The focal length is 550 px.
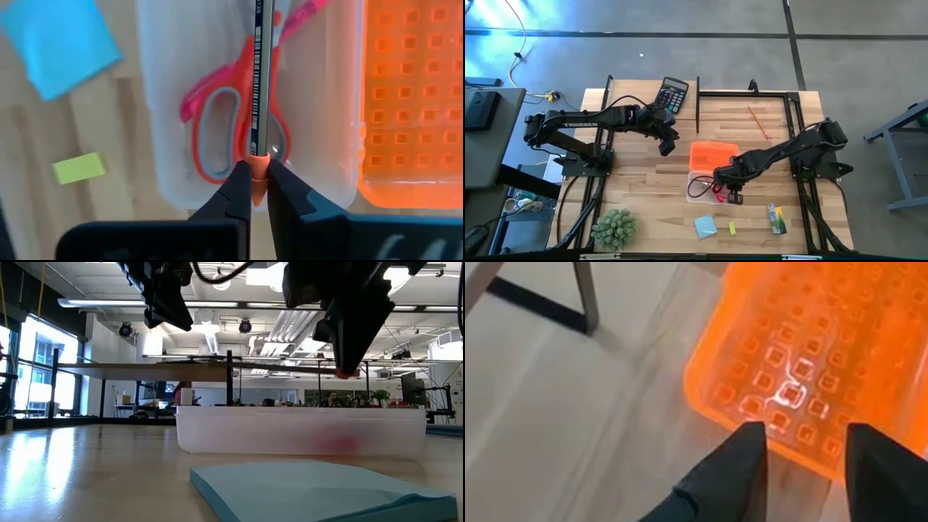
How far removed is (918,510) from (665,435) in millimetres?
245

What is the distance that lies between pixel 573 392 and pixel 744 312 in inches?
4.32

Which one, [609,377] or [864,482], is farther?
[609,377]

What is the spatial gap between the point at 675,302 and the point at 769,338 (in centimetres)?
6.1

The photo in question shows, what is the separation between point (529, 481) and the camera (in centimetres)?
29.6

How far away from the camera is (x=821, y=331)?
331 millimetres

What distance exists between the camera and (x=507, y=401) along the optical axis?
30.7cm

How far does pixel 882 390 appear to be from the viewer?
12.68 inches

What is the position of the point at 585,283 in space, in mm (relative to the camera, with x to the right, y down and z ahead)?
(-52, -52, 262)

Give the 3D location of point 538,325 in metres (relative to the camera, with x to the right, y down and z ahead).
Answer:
(-0.089, -0.039, 0.321)

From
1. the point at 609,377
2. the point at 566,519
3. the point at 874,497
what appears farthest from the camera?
the point at 609,377

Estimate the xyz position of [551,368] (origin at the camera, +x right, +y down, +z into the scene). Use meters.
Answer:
(-0.079, -0.014, 0.314)

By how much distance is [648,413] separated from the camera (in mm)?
311

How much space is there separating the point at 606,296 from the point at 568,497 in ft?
0.385

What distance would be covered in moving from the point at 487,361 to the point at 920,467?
0.907 feet

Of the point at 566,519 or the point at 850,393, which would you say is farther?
the point at 850,393

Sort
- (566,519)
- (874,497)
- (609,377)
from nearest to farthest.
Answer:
1. (874,497)
2. (566,519)
3. (609,377)

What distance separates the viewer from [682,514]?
0.069 metres

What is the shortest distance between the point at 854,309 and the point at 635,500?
17.7 cm

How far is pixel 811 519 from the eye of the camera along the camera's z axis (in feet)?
0.982

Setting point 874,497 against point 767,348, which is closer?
point 874,497

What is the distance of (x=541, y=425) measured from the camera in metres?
0.305

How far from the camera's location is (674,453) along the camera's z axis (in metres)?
0.305
